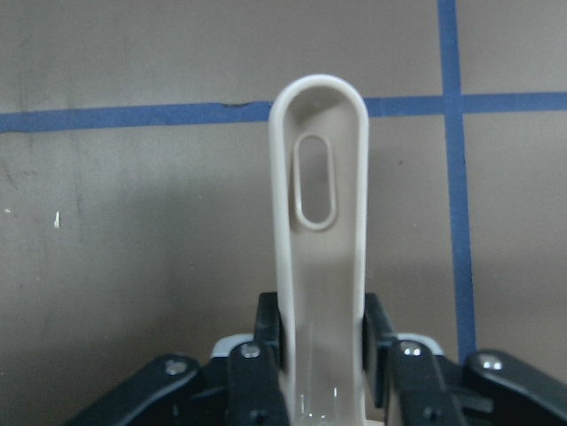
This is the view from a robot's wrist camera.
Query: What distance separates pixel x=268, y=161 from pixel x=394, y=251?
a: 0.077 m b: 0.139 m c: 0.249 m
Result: a
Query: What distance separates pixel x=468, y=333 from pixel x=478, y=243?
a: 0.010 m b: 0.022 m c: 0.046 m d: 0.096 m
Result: c
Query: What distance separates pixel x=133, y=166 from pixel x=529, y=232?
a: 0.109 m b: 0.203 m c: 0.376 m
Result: b
